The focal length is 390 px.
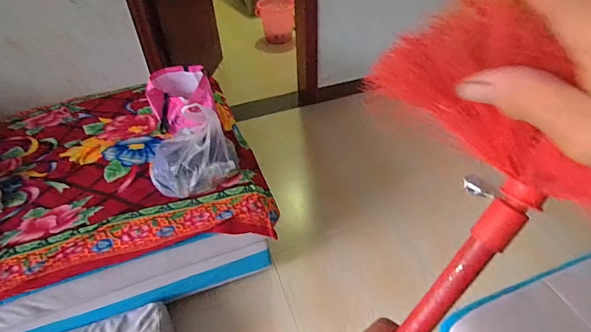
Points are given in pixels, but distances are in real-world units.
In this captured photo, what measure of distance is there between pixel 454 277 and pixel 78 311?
4.720ft

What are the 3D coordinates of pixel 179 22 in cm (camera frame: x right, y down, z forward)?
(-68.9, -85.2, 229.1)

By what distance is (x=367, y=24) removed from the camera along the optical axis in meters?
2.304

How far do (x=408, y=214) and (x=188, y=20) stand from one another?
1.758 m

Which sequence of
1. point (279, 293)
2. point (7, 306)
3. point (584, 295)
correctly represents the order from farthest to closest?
point (279, 293) > point (7, 306) > point (584, 295)

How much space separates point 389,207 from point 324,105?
2.339 ft

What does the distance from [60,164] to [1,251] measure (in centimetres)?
43.5

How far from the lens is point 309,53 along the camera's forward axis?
2401mm

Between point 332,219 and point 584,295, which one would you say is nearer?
point 584,295

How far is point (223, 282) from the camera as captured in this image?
5.076ft

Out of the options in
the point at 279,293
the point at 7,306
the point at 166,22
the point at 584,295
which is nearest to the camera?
the point at 584,295

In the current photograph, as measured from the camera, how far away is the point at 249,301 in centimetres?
154.6

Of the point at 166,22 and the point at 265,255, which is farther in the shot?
the point at 166,22

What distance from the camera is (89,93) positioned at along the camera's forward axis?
201.8 cm

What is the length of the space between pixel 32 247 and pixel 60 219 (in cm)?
12.7

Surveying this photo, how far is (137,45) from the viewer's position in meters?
1.981

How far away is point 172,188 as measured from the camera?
1401 millimetres

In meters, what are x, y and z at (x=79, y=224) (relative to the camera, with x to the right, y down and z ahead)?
(-0.757, 0.205, 1.350)

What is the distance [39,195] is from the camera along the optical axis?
1.470m

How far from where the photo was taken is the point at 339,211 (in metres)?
2.152

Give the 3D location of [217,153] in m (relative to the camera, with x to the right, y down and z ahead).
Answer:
(-0.287, -0.046, 1.428)

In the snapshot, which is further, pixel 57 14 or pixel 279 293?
pixel 57 14

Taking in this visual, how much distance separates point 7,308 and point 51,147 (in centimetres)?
70.6
